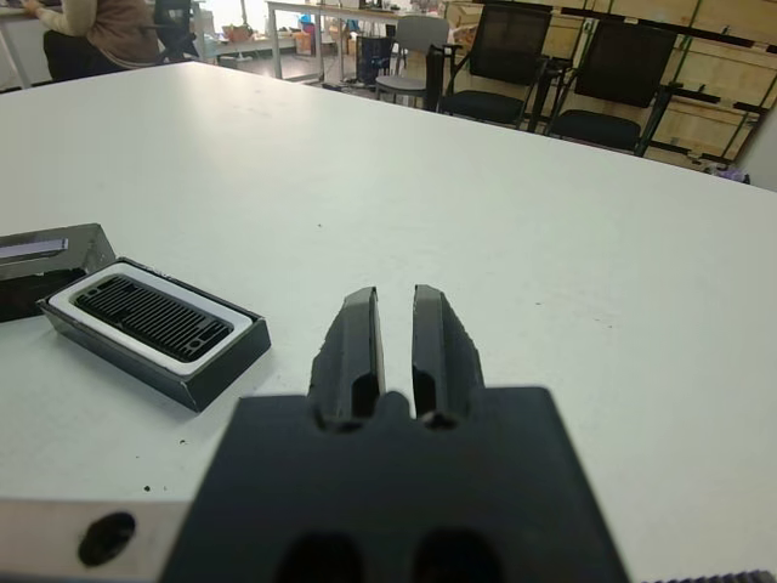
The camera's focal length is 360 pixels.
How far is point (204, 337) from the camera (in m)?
0.171
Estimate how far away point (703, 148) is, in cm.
222.8
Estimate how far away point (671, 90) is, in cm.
206.8
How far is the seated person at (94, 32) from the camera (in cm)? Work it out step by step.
Actual span ≈ 54.1 cm
Endpoints: (43, 41), (153, 22)
Apparent span = sqrt((153 - 43)^2 + (41 - 22)^2) = 112 px
Depth = focal length * actual span / apparent span = 360 * 54.1 / 112 = 173.9 cm
